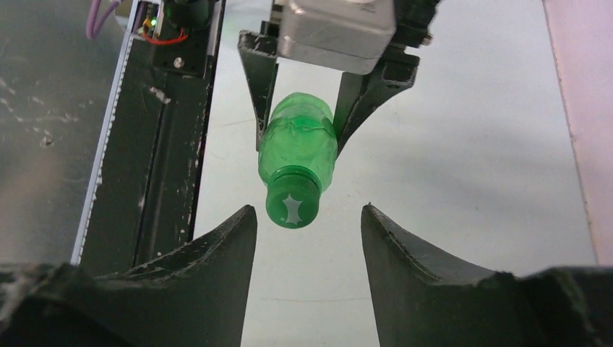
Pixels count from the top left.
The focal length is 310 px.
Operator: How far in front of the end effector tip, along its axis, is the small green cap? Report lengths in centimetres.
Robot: 2.4
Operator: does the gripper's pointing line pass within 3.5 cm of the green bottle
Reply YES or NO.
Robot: YES
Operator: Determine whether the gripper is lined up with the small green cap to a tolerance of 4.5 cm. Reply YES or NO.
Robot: YES
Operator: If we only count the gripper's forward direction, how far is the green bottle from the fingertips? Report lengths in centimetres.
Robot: 6.5
